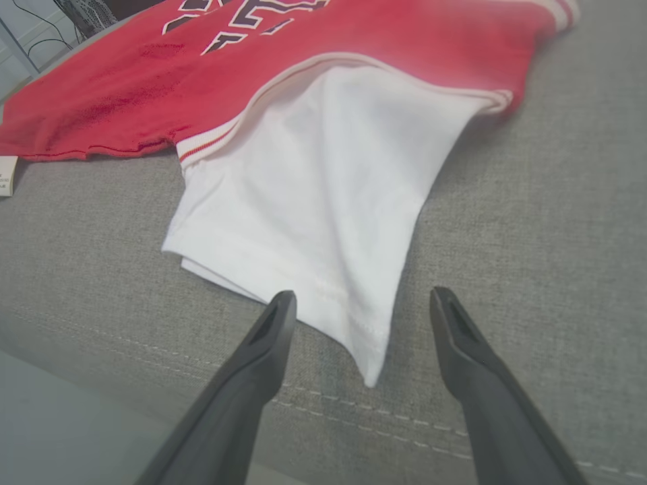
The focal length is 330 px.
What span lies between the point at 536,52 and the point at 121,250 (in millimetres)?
211

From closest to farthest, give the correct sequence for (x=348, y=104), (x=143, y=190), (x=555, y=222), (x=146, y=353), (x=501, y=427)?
1. (x=501, y=427)
2. (x=555, y=222)
3. (x=348, y=104)
4. (x=146, y=353)
5. (x=143, y=190)

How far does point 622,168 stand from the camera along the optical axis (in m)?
0.084

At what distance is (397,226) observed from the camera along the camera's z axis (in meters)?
0.108

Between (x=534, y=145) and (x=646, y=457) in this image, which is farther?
(x=534, y=145)

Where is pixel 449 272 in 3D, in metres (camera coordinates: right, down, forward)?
(0.038, 0.009, 0.096)

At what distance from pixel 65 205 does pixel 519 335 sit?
27.3 cm

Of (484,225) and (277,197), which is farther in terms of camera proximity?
(277,197)

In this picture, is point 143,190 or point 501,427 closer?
point 501,427

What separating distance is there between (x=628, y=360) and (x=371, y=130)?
0.316ft

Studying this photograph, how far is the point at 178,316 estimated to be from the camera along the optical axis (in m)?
0.146

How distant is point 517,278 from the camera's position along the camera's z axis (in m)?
0.087

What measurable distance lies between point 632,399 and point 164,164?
0.221 m

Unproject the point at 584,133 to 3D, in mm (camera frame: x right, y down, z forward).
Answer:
(80, -34, 93)

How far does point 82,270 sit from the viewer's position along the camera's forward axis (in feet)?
0.632

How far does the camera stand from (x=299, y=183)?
12.8cm

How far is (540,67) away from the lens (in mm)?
111

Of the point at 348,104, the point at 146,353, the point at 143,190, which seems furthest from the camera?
the point at 143,190

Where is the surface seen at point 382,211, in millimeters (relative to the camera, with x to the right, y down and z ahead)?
(20, -10, 109)

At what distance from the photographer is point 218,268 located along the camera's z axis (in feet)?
0.447

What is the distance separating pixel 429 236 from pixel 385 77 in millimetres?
57

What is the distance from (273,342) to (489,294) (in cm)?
6.0

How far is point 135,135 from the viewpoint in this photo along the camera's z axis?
217 mm
